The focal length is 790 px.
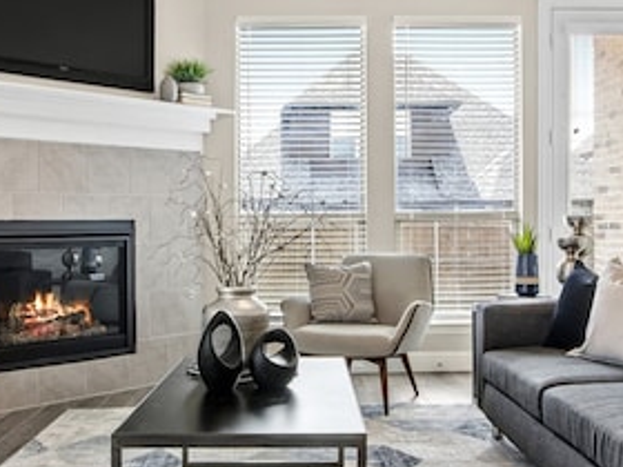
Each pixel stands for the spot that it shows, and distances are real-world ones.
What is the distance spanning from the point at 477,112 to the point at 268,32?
1.47 metres

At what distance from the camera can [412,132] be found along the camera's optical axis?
206 inches

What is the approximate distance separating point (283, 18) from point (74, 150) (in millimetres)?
1656

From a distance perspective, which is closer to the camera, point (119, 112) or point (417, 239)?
point (119, 112)

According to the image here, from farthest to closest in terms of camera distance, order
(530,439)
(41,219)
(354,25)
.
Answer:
(354,25) → (41,219) → (530,439)

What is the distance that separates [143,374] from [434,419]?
1.78 metres

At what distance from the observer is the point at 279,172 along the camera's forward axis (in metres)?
5.17

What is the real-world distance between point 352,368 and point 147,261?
4.93ft

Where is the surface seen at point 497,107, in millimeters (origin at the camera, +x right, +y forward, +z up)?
(1206, 5270, 826)

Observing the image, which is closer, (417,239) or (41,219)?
(41,219)

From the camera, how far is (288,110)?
17.0 ft

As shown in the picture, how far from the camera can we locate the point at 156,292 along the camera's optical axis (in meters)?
4.78

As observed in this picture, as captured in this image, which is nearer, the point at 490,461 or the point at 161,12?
the point at 490,461

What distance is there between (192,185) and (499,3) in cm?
230

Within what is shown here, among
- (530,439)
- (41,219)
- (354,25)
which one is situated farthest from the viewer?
(354,25)

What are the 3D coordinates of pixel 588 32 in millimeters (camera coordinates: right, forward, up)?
(1775, 5228, 1302)

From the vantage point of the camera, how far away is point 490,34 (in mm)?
5249

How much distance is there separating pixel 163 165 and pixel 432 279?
5.85 ft

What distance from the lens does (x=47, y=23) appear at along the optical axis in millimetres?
4282

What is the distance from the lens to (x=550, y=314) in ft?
11.9

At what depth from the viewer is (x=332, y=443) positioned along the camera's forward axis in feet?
6.62

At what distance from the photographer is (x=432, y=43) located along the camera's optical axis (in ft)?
17.2

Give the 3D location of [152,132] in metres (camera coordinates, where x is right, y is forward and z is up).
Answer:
(-0.96, 4.69, 0.61)
